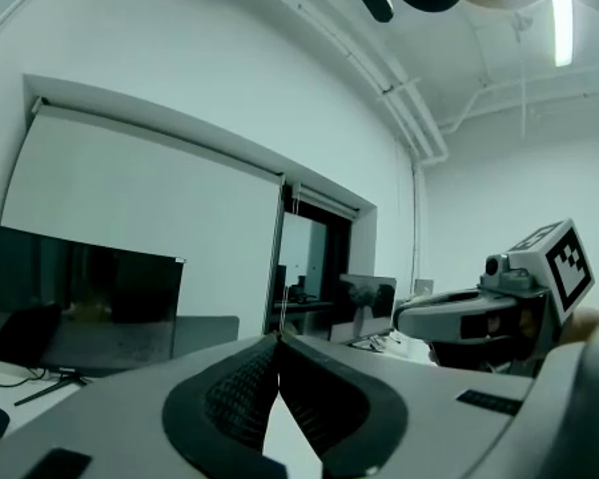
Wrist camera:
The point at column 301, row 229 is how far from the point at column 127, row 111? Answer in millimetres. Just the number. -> 1278
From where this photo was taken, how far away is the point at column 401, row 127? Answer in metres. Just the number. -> 1.980
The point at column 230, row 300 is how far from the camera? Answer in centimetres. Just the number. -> 95.8
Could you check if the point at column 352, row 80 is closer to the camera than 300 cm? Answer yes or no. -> Yes.
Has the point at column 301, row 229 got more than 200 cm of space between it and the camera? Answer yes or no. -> No.
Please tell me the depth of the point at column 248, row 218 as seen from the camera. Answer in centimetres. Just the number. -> 104.0
